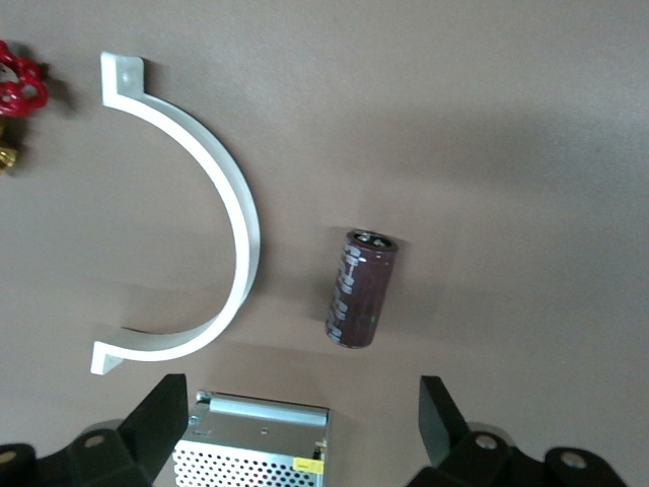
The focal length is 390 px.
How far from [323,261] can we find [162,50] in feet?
0.480

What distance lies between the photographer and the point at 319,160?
0.219 m

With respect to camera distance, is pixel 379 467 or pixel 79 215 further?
pixel 379 467

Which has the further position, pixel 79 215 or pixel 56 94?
pixel 79 215

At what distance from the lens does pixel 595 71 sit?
187mm

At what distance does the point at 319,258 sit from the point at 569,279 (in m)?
0.144

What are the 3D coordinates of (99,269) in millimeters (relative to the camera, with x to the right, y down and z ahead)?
(-152, 14, 260)

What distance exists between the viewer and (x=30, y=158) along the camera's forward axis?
0.240m

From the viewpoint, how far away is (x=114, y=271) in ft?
0.851

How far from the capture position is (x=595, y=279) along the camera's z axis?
0.220 m

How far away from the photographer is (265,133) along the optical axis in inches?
8.56

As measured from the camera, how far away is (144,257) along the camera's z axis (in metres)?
0.253

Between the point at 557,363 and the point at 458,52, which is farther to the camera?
the point at 557,363

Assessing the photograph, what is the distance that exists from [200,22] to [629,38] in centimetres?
20.8

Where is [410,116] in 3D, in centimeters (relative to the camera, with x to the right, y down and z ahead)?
(4.3, -6.9, 20.5)

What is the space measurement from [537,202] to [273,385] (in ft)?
0.665

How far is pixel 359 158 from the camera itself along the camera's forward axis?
0.707ft

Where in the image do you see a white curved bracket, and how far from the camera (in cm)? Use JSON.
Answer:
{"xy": [239, 218], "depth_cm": 21.0}
